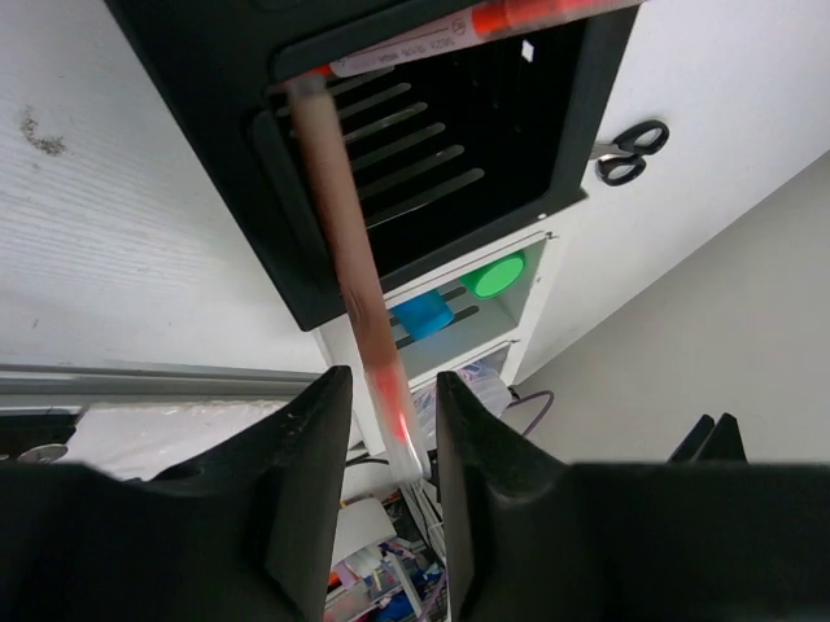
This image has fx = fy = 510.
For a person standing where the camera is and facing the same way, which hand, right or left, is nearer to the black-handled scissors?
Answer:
Right
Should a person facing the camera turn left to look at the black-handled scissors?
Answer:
Yes
